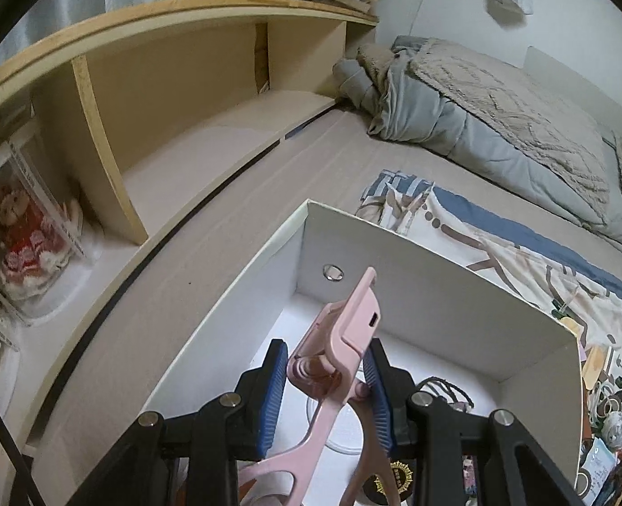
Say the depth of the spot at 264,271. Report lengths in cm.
It's 17.3 cm away.
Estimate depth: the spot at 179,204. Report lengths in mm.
Close to 355 mm.
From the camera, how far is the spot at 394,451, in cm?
Close to 5.7 cm.
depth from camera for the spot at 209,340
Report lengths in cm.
The depth is 13.3 cm.
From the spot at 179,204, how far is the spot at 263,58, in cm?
Looks like 63.8 cm.
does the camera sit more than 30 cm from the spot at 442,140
yep
